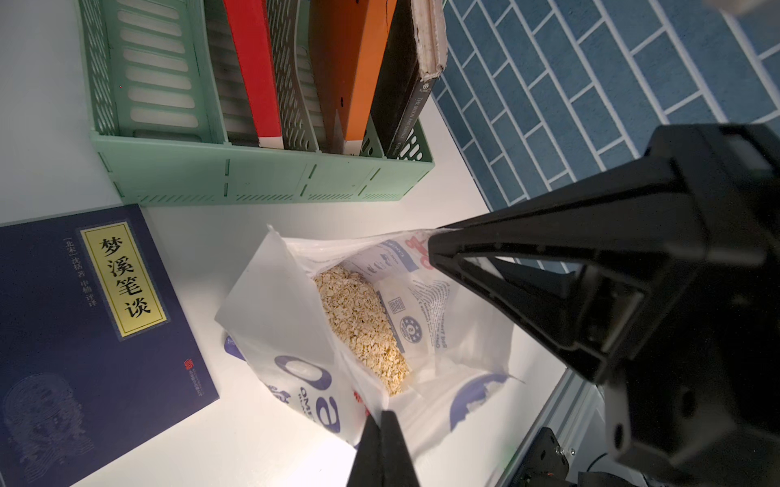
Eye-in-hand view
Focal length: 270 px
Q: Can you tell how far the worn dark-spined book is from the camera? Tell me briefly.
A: From where the picture was taken, the worn dark-spined book is about 24.9 centimetres away.
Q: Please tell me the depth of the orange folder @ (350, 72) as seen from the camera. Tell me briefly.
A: The camera is separated from the orange folder @ (350, 72) by 22.9 centimetres.
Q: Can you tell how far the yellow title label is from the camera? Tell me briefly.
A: From where the picture was taken, the yellow title label is about 23.3 centimetres away.
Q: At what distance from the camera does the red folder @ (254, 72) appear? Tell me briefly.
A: Seen from the camera, the red folder @ (254, 72) lies at a depth of 18.1 centimetres.
